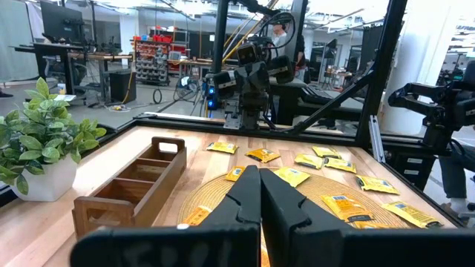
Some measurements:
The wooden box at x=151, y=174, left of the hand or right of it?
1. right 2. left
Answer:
2. left
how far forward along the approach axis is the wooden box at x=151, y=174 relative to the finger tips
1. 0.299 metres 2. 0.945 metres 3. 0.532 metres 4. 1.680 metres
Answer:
1. 0.299 metres
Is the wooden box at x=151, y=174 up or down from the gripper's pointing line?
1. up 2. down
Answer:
2. down
